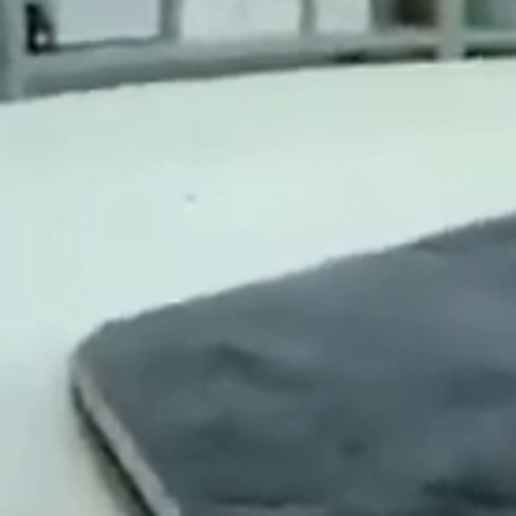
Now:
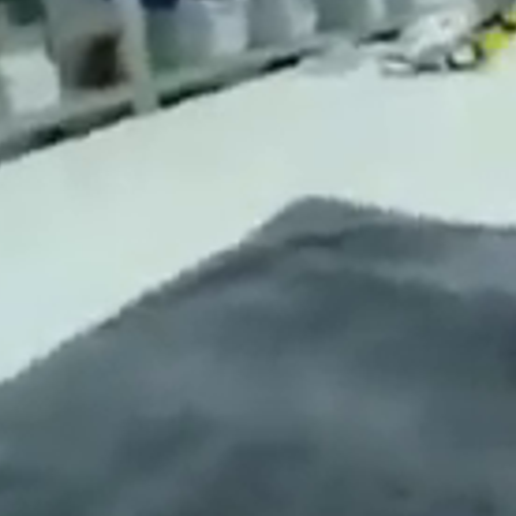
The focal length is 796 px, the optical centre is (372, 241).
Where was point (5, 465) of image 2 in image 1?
[302, 362]
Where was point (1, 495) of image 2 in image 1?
[291, 389]
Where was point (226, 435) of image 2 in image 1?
out of view
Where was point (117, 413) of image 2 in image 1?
[434, 339]
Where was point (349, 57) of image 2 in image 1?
out of view
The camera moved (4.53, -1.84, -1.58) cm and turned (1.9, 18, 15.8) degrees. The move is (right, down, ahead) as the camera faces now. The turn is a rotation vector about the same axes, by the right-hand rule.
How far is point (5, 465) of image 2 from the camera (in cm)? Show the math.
Same point in image 1: (302, 362)
Lens distortion: too large to triangulate
Depth ≈ 28.0 cm
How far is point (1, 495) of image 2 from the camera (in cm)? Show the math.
Same point in image 1: (291, 389)
Lens distortion: too large to triangulate
Depth ≈ 25.9 cm
